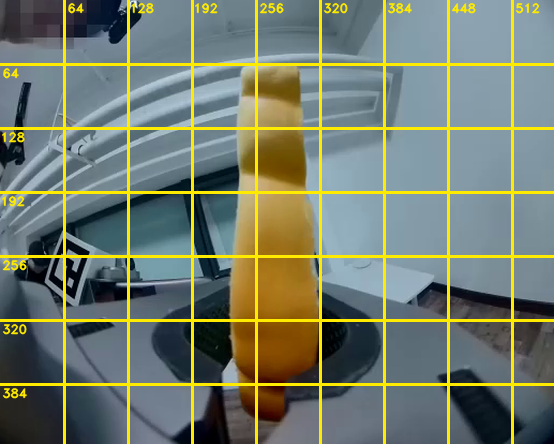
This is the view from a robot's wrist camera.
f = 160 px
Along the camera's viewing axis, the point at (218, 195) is 140 cm out.
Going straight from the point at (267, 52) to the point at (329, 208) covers 109 cm.
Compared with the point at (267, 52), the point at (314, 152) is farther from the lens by 60 cm.
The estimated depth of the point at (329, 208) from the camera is 118 cm.
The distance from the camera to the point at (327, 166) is 120 cm.
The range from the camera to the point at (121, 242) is 129 cm.
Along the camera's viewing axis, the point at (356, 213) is 120 cm out.
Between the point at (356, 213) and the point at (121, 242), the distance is 225 cm.
